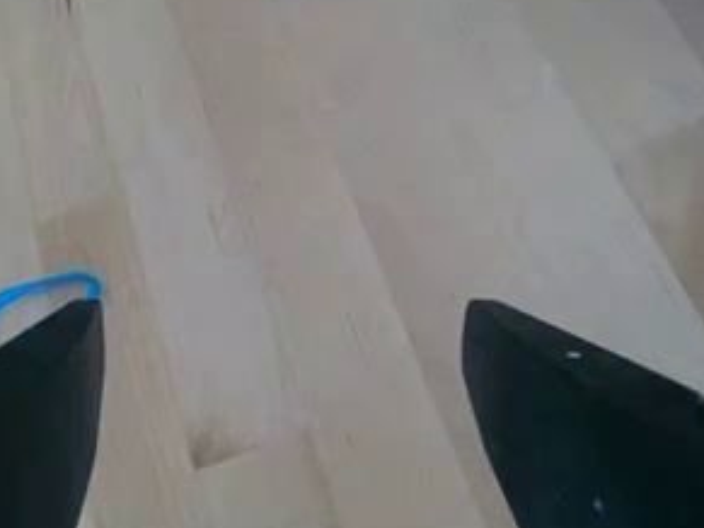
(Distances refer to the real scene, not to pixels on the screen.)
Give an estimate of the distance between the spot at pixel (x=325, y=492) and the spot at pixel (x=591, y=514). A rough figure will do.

about 0.22 m

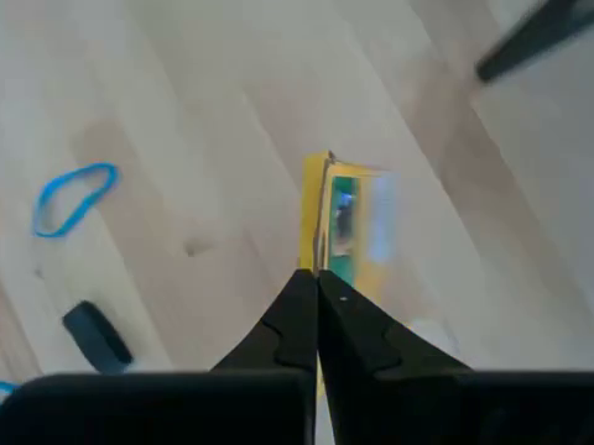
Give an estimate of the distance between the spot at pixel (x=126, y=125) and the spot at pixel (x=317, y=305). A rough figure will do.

about 0.27 m

